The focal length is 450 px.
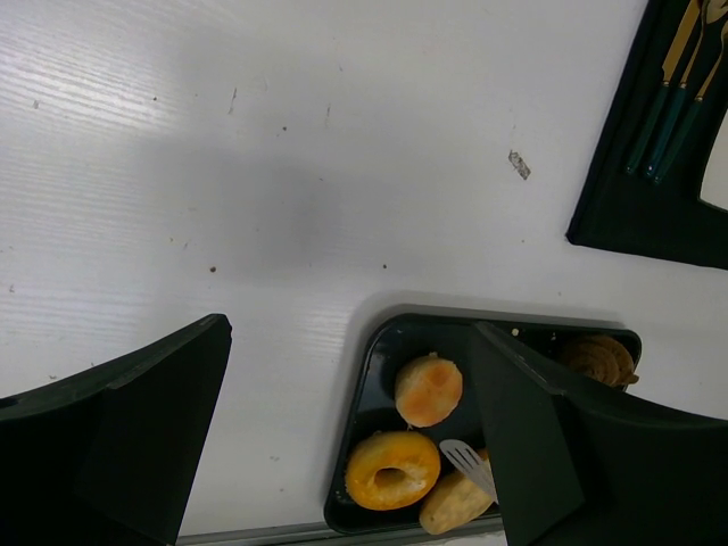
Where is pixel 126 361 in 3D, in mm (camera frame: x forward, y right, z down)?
(101, -54, 19)

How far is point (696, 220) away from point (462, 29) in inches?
13.37

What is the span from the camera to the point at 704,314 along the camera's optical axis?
0.554 m

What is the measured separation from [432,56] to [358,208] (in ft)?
0.402

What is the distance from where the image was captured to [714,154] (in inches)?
16.91

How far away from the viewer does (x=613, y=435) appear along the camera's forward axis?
62 mm

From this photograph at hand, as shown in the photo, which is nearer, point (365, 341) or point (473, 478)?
point (365, 341)

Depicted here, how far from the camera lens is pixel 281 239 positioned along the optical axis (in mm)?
332

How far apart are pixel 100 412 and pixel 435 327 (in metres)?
0.346

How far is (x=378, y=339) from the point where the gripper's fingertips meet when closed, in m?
0.226

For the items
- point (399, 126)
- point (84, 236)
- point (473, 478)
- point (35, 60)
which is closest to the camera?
point (35, 60)

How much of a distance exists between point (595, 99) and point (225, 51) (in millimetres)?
308

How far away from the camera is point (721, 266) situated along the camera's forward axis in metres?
0.516

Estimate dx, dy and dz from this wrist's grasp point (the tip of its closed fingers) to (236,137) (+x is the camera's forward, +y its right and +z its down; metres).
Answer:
(0.147, -0.079, -0.110)

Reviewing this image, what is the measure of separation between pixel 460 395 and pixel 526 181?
7.97 inches

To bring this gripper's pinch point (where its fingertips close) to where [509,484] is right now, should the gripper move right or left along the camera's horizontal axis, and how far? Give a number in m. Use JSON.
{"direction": "right", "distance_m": 0.041}

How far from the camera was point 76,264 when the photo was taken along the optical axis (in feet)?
0.951

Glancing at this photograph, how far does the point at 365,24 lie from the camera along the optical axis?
0.300 m

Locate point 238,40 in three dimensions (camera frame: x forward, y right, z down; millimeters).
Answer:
(277, -79, -148)

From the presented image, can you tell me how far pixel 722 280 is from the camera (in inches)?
21.38

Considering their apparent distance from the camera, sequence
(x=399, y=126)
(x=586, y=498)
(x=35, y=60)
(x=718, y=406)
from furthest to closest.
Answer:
(x=718, y=406) → (x=399, y=126) → (x=35, y=60) → (x=586, y=498)

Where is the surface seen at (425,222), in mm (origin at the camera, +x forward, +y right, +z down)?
(370, 51, -45)

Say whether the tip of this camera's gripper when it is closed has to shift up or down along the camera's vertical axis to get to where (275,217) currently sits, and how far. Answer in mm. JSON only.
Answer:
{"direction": "up", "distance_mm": 60}

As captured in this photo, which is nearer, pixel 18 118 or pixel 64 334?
pixel 18 118

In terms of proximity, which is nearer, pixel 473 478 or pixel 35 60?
pixel 35 60

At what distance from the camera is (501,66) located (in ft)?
1.130

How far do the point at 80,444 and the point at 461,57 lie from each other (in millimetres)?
342
